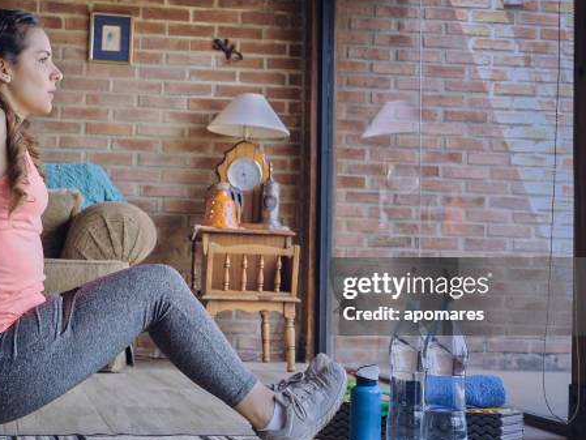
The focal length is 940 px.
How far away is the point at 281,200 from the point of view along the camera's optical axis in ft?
15.8

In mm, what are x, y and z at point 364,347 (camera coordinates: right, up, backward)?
(306, -547, -4030)

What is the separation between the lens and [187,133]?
4796 mm

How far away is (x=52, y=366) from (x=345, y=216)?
2.89m

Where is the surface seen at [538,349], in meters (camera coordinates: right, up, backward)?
(0.66, -0.35, -2.57)

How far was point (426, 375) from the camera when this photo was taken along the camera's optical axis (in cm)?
214

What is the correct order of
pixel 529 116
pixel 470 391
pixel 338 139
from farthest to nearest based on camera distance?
pixel 338 139 → pixel 529 116 → pixel 470 391

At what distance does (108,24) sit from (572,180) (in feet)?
9.85

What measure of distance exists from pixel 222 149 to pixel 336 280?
0.90 m

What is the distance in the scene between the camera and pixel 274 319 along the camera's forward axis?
4780 millimetres

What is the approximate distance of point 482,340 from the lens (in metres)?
2.95

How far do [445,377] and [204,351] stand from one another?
0.78m

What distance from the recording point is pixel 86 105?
15.5ft

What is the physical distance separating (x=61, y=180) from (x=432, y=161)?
1985 mm

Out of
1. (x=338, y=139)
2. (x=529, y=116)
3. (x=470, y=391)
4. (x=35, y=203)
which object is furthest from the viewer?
(x=338, y=139)

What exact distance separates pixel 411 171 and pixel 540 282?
0.99 metres

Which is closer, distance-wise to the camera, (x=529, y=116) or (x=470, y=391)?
(x=470, y=391)

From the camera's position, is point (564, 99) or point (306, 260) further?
point (306, 260)

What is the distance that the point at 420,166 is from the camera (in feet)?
11.1

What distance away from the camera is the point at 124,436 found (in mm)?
2126

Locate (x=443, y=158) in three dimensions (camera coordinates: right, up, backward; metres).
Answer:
(0.51, 0.21, -3.24)

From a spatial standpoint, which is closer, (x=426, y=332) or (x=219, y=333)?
(x=219, y=333)

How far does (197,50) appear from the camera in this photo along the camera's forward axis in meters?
4.83
